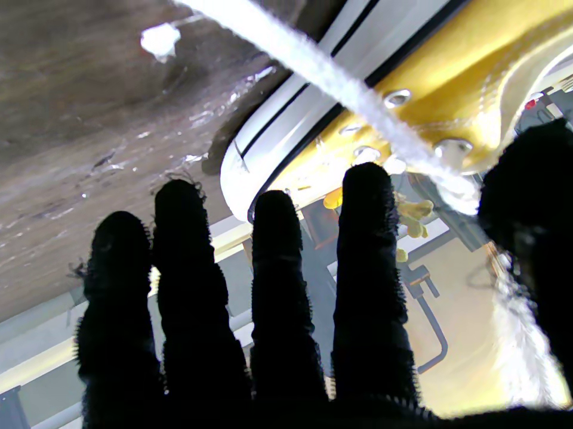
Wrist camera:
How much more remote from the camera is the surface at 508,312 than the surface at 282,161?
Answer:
~43 centimeters
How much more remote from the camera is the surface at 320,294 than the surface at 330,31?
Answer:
~40 centimeters
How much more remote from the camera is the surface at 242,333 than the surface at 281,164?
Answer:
~33 centimeters
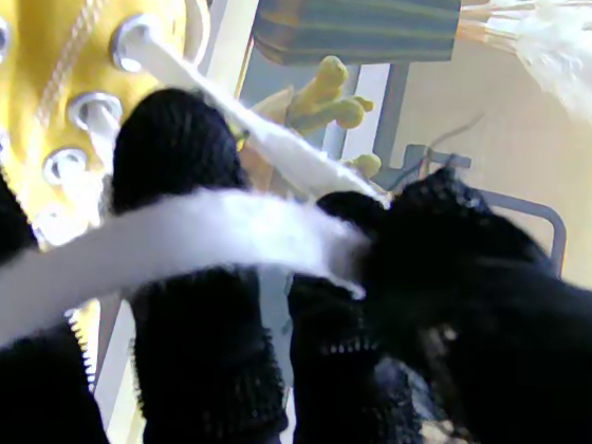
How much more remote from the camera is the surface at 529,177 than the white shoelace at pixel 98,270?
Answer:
~52 centimeters
